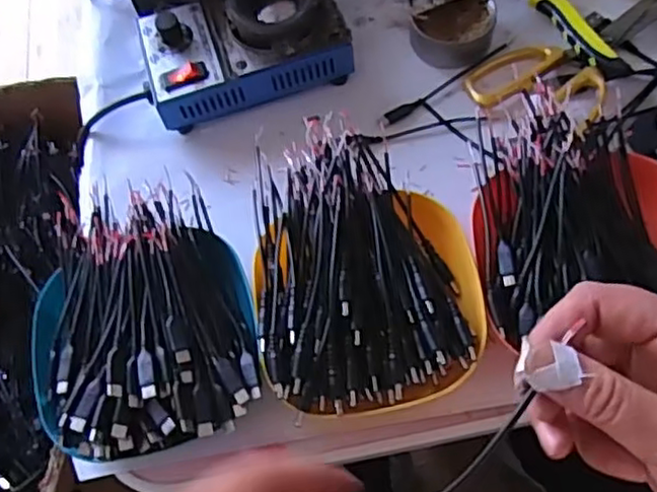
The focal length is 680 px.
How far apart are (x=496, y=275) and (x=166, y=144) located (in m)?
0.27

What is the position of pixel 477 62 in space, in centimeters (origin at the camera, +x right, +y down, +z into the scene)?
(11.3, -13.9, 51.7)

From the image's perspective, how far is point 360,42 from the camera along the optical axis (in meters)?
0.54

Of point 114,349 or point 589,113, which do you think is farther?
point 589,113

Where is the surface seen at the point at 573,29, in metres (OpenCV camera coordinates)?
(0.177, -0.156, 0.494)

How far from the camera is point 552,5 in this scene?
0.51 metres

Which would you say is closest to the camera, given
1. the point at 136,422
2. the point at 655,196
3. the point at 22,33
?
the point at 136,422

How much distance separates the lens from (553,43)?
0.51 m

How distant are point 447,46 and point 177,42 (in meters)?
0.20

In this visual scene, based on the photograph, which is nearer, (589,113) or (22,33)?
(589,113)

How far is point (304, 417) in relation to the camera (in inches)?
15.31

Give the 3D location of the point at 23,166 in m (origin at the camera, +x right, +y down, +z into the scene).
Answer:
(-0.333, -0.086, 0.742)

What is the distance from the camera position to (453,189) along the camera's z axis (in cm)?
46.7

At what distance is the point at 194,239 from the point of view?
442 mm

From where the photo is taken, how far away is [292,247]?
431 mm

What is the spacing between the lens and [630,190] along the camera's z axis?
0.42 metres

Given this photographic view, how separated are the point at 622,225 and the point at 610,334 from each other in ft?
0.58

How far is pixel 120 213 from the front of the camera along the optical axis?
44.3cm

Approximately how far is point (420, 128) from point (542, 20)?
0.427ft

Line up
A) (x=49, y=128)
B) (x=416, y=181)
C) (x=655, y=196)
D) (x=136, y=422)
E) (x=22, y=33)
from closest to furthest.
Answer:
1. (x=136, y=422)
2. (x=655, y=196)
3. (x=416, y=181)
4. (x=49, y=128)
5. (x=22, y=33)

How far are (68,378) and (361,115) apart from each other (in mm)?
273

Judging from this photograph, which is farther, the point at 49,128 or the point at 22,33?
the point at 22,33

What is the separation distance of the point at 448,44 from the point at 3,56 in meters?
1.09
